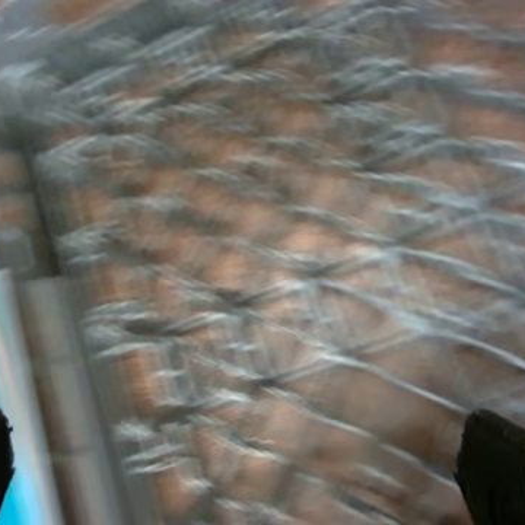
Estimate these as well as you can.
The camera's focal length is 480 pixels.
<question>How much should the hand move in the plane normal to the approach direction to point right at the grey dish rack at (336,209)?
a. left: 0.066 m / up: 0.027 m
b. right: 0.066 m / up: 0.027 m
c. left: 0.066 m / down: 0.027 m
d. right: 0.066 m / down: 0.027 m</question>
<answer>d.</answer>
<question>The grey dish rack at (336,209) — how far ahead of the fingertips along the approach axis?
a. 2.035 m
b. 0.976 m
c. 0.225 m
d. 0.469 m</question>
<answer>c.</answer>
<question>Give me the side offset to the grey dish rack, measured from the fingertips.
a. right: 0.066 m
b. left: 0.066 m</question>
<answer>a.</answer>
